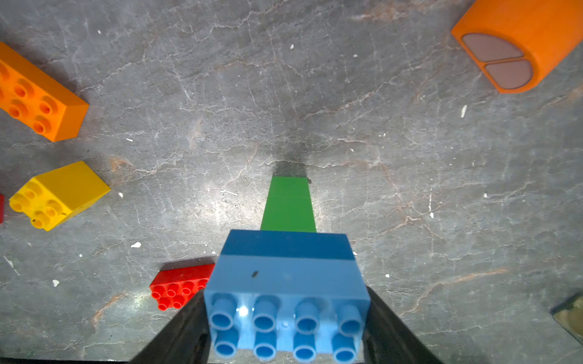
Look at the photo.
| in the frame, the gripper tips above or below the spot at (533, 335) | above |
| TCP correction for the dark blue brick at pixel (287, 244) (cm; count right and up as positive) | [0.0, 1.8] |
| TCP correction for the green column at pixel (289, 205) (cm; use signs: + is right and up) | [0.1, 1.1] |
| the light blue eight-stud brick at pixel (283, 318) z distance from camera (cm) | 7.9 |
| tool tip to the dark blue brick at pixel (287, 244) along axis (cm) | 1.4 |
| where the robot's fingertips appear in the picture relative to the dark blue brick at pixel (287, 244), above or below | below |
